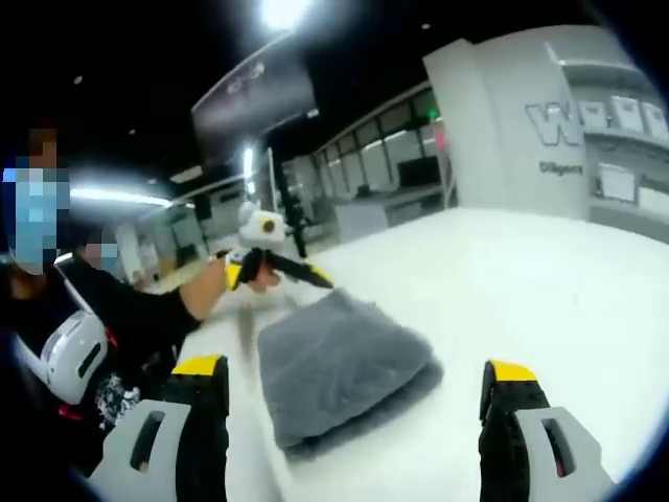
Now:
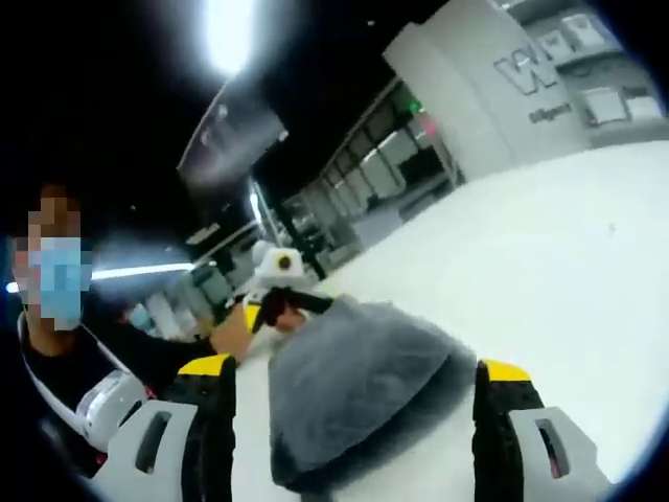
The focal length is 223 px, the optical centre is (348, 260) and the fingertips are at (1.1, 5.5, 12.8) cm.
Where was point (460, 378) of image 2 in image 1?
[434, 378]
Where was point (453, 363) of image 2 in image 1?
[430, 365]
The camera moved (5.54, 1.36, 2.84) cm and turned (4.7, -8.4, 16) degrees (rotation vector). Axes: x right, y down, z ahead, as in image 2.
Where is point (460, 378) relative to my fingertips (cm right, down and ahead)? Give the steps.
Same point in image 1: (434, 378)
Lens distortion: too large to triangulate
Depth ≈ 13.4 cm
Right of the camera ≈ 8.3 cm
Down from the camera ≈ 8.8 cm
From the fingertips = (right, down, depth) − fingertips = (8.3, 8.8, 13.4) − (1.1, 5.5, 12.8) = (7.2, 3.3, 0.6) cm
If I closed now, would that point be between the fingertips? no
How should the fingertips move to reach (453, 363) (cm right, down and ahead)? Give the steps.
Same point in image 1: (430, 365)
Lens distortion: too large to triangulate
Depth ≈ 14.2 cm
Right of the camera ≈ 7.9 cm
Down from the camera ≈ 7.8 cm
From the fingertips = (right, down, depth) − fingertips = (7.9, 7.8, 14.2) − (1.1, 5.5, 12.8) = (6.8, 2.3, 1.4) cm
If I closed now, would that point be between the fingertips? no
